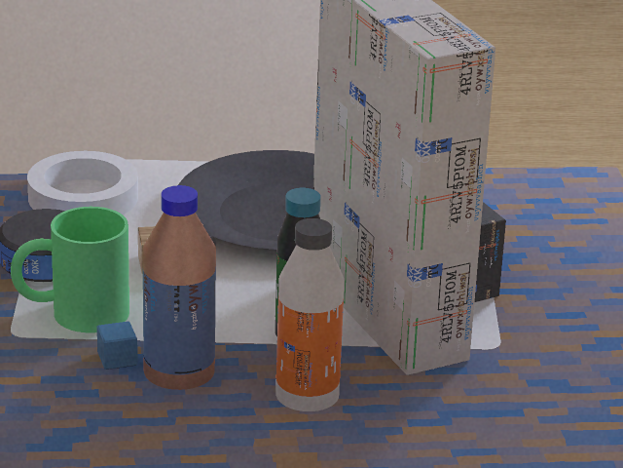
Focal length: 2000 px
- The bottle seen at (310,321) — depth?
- Around 1.62 meters.
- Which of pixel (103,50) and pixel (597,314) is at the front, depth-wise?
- Pretty sure it's pixel (597,314).
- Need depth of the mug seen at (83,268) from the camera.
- The depth is 1.73 meters.
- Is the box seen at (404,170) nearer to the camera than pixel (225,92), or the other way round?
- The box seen at (404,170), I think.
